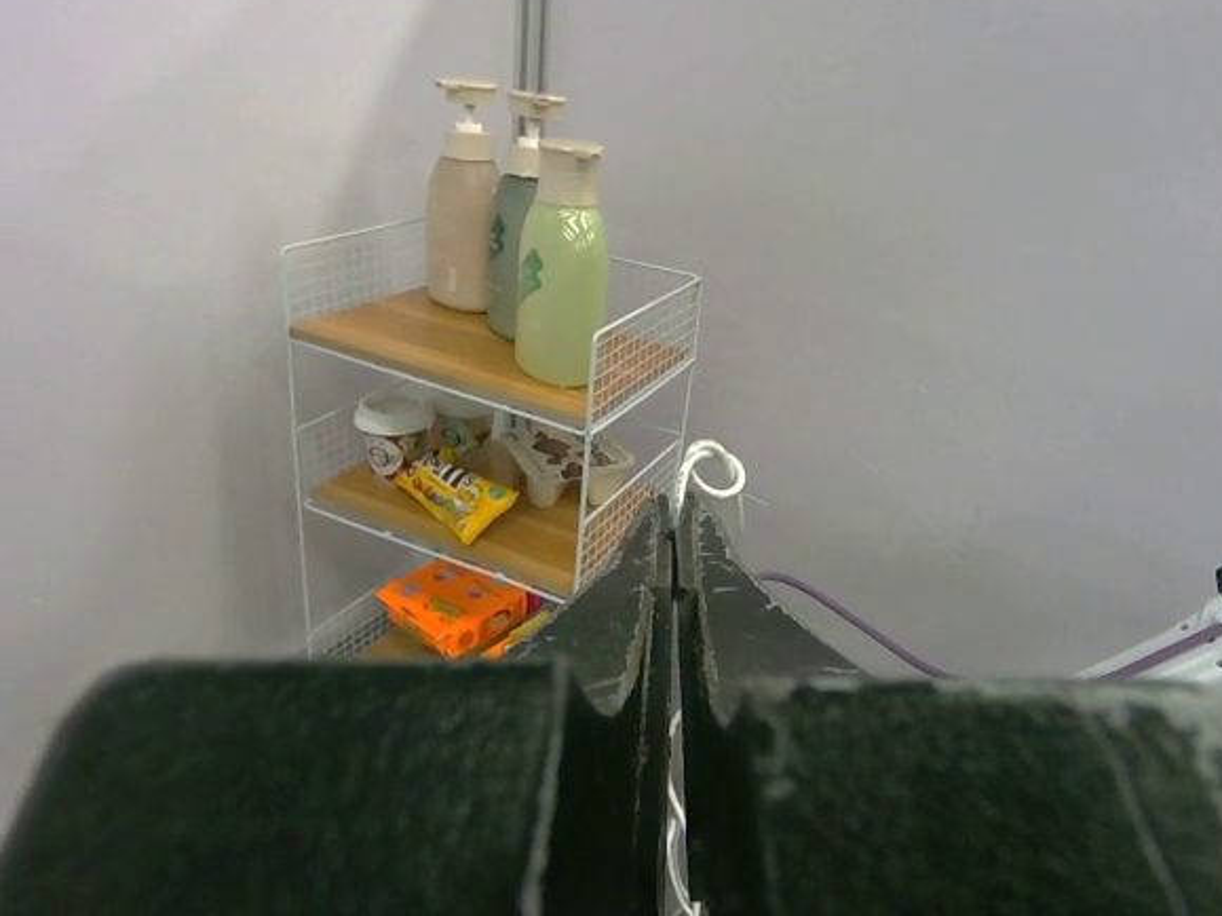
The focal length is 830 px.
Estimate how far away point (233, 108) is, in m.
0.702
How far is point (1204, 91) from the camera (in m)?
0.685
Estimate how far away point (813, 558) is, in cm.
99.2
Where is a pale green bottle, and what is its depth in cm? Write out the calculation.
Location: (564, 250)
Edges: (557, 384), (571, 142)
Span in pixels = sqrt((571 - 557)**2 + (384 - 142)**2) = 242 px
Real span ~ 18.1 cm
Distance = focal length * real span / span in pixels = 830 * 18.1 / 242 = 62.1 cm
